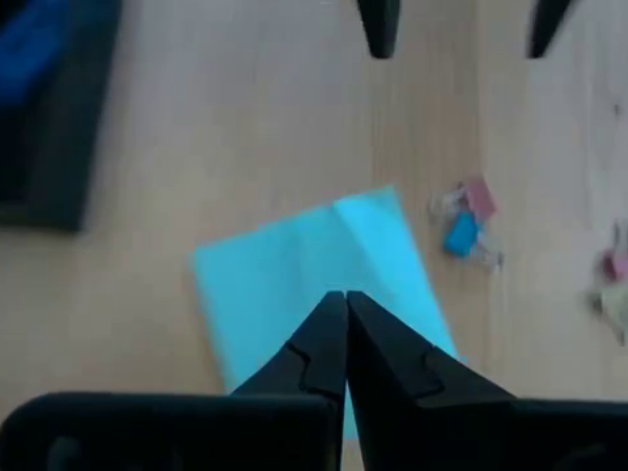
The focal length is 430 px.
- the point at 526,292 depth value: 171 mm
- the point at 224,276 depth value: 153 mm
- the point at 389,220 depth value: 167 mm
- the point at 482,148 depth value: 179 mm
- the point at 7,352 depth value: 138 mm
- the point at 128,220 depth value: 152 mm
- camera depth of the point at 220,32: 172 mm
